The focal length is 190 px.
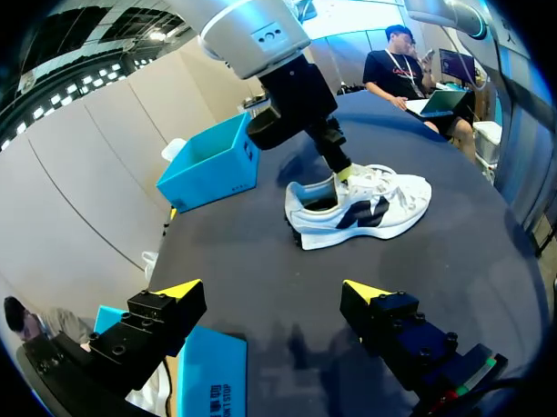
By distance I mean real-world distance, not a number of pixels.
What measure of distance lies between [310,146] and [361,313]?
23.59 inches

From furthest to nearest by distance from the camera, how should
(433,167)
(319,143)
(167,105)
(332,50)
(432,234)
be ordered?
1. (167,105)
2. (332,50)
3. (433,167)
4. (432,234)
5. (319,143)

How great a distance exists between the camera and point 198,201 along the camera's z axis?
0.583m

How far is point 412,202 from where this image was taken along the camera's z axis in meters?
0.274

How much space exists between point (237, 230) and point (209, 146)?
54.7cm

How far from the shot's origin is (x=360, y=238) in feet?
1.085

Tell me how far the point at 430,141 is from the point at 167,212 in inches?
96.12

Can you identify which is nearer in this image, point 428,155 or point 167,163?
point 428,155

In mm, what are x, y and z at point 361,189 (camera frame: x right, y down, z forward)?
(127, -29, 274)

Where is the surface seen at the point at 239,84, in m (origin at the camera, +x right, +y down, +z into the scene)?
(-0.495, -1.621, 2.107)

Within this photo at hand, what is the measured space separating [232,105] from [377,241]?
8.707 ft

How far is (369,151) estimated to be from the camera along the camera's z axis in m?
0.495

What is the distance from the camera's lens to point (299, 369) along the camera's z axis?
0.683 ft

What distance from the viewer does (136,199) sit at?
156.4 cm

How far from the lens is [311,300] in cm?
28.5

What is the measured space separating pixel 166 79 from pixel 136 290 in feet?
8.290

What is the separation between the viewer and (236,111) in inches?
94.53

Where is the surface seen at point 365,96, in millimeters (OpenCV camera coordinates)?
(465, -595, 822)

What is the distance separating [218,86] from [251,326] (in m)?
2.749

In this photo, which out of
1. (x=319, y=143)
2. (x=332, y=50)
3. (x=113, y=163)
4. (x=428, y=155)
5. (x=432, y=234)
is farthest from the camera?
(x=332, y=50)

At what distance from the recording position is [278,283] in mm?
327

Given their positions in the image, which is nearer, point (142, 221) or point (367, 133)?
point (367, 133)

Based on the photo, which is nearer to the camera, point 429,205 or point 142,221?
point 429,205
